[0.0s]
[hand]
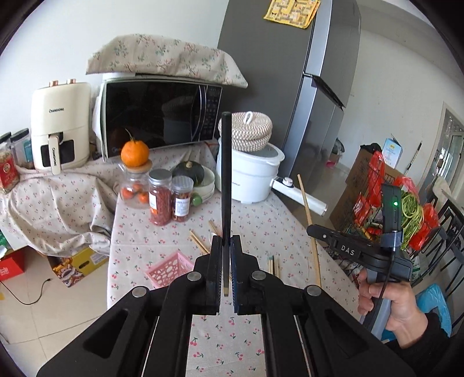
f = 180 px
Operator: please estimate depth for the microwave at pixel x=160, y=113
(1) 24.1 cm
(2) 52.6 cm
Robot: 2
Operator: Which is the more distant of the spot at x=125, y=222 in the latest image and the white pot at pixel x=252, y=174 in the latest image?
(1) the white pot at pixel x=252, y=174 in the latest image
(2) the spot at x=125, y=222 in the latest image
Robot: 1
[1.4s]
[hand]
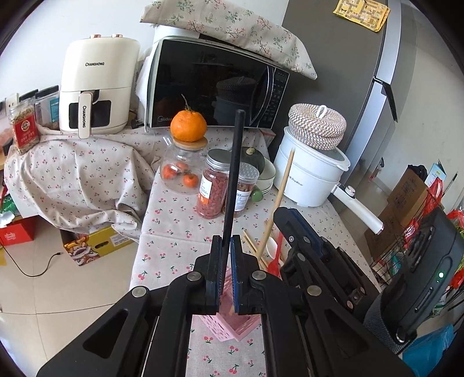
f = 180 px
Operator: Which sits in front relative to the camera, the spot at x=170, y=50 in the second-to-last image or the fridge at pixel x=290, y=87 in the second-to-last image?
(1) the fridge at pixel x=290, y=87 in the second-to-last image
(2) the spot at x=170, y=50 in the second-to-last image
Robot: 2
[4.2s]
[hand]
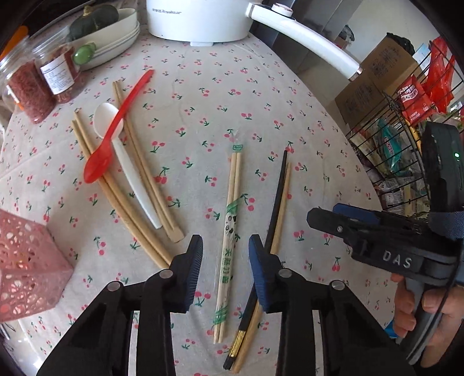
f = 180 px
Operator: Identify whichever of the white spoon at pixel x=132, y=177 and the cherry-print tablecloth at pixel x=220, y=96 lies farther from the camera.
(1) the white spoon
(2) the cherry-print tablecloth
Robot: 2
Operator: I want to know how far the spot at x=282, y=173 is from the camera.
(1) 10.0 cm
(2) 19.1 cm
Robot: 2
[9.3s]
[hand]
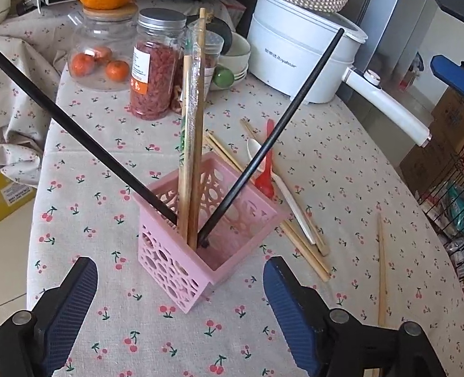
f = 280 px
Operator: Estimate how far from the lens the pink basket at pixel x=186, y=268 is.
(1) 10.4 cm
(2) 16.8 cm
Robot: 2
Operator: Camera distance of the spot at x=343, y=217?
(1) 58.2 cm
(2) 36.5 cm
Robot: 2
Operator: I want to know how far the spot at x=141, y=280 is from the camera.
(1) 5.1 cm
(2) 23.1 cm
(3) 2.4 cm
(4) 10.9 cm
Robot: 2
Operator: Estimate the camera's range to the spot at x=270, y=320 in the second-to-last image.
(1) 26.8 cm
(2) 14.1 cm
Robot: 2
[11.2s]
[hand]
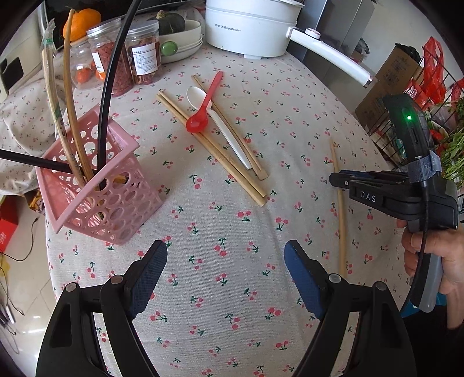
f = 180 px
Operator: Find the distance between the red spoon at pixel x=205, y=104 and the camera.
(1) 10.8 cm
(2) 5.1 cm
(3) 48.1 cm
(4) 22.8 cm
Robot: 4
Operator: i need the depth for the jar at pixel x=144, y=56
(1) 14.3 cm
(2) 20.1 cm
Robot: 2
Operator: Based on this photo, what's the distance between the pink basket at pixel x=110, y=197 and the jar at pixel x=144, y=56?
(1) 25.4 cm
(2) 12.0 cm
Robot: 1
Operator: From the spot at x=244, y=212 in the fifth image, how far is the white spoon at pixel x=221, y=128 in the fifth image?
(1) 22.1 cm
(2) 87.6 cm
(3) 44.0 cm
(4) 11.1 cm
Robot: 4
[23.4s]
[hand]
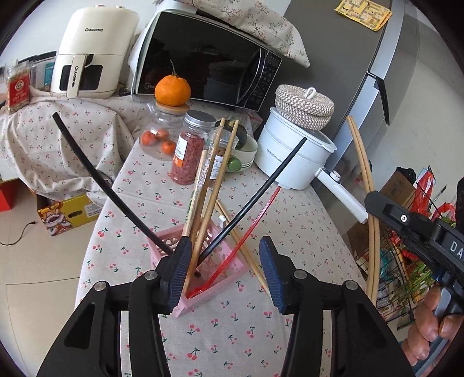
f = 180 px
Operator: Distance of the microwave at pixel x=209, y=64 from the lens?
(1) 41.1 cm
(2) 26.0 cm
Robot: 1
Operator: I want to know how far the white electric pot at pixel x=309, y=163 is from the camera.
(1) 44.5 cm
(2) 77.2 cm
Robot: 1
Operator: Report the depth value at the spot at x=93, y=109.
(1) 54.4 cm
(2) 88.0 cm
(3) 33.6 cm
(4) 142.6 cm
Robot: 3
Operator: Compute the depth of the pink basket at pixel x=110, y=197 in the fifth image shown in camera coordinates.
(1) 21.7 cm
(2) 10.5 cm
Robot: 2
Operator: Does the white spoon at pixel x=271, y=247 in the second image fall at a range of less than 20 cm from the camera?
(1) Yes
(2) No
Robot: 2
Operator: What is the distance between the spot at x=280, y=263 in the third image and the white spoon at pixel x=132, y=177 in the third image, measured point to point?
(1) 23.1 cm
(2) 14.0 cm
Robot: 2
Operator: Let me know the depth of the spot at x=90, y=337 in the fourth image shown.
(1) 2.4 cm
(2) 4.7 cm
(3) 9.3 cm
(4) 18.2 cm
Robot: 4
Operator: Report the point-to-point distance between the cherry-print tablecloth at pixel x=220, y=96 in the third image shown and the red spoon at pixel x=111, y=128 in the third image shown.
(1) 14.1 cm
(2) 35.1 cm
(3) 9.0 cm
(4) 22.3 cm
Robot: 1
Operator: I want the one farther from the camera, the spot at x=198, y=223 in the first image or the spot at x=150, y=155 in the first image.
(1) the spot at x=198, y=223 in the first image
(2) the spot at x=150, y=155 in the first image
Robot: 2
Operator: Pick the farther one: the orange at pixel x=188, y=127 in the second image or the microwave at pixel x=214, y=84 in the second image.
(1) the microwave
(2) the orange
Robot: 1
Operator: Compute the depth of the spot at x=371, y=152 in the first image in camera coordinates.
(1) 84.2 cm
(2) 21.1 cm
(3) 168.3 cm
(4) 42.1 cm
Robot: 1
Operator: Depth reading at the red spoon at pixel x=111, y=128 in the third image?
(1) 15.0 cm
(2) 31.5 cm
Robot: 1
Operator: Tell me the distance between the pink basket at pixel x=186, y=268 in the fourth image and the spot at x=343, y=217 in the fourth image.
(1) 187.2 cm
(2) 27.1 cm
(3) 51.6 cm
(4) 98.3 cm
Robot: 2
